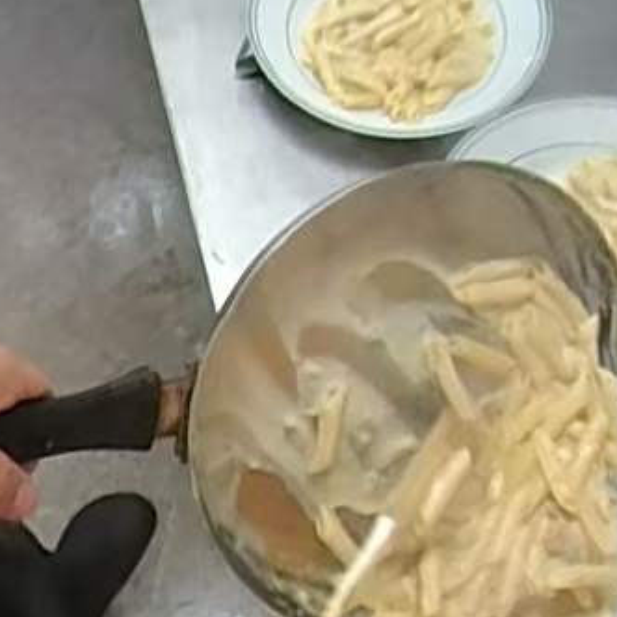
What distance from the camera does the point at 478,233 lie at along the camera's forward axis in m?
0.560

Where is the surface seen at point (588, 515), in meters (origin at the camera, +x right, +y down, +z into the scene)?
(0.153, 0.113, 0.588)

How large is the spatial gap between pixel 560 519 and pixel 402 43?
37.8 cm

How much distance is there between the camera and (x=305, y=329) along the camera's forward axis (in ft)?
1.742

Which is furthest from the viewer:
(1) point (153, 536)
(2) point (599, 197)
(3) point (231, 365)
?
(1) point (153, 536)

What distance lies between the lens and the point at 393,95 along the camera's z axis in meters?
0.760

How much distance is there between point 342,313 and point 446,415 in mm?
81

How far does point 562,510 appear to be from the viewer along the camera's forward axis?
58.5cm

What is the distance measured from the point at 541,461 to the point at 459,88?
309 millimetres

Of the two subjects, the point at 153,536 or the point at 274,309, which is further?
the point at 153,536

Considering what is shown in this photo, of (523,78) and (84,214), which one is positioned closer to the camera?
(523,78)

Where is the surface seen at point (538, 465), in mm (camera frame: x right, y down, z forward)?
(128, 87, 595)

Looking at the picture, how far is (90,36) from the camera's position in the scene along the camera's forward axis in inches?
72.90

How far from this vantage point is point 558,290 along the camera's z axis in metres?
0.586

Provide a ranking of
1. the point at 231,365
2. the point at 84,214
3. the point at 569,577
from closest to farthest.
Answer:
the point at 231,365 → the point at 569,577 → the point at 84,214

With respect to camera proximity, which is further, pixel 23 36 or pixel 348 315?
pixel 23 36

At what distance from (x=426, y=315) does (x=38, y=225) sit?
125.9 cm

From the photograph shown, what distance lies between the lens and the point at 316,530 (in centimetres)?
56.6

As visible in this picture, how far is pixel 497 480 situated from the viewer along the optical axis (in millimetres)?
588

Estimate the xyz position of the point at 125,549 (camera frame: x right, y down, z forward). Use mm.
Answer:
(-258, 338, 1464)

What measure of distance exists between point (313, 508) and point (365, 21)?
0.399 m

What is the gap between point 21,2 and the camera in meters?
1.930

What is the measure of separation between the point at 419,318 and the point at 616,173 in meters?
0.246
